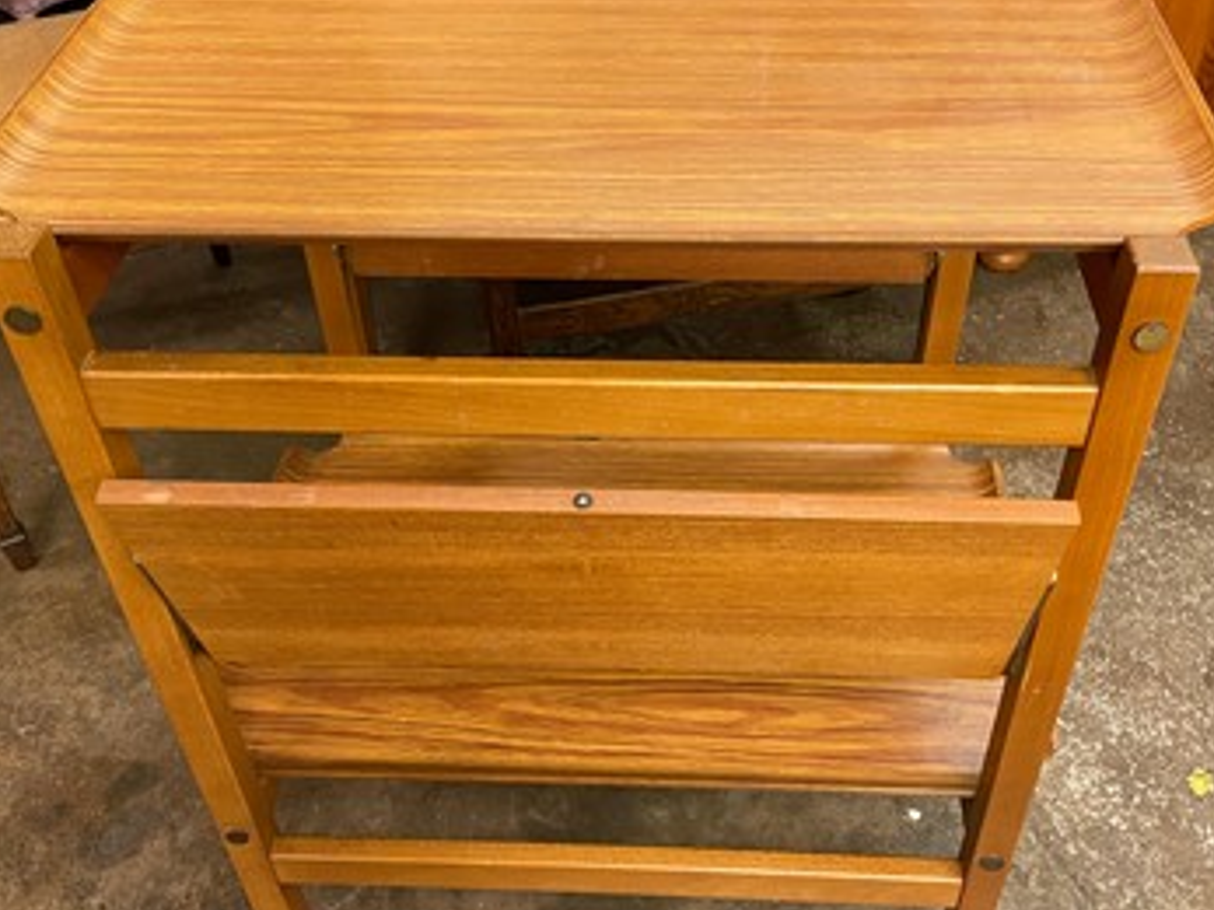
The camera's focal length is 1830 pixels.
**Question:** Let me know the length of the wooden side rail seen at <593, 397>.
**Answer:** ~18.1 in

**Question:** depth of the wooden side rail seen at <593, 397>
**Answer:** ~33.0 in

